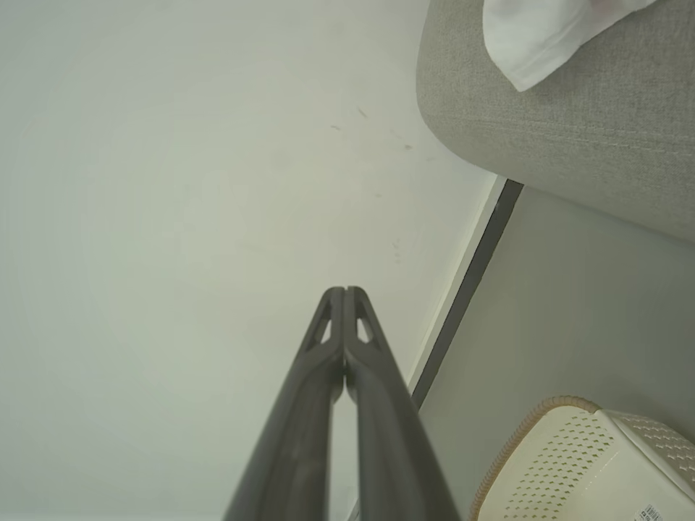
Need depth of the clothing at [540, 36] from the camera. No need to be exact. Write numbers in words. seventeen centimetres
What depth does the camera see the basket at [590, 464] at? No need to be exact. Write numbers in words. forty-two centimetres
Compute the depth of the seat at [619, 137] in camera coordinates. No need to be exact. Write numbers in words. eighteen centimetres
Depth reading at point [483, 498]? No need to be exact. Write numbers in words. forty-four centimetres
